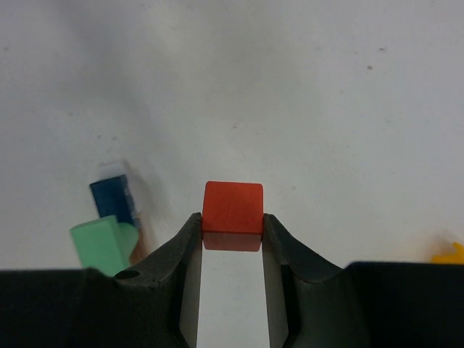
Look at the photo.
A person stands across from the camera looking straight at it. To that person, is the red block at [233, 210] on the left or right side of the green block at [100, 241]?
(A) right (B) left
B
For someone standing opposite the camera and facing it, is the green block at [100, 241] to their left or right of the red block at [233, 210]?
(A) right (B) left
A
Suppose a laser rangefinder on the camera measures both. Which reflection returns sooner, the green block at [100, 241] or the red block at [233, 210]?
(A) the red block (B) the green block
A
A rope from the camera is just long enough to reach the green block at [100, 241]. Would it reach the red block at [233, 210] too?
(A) no (B) yes
B
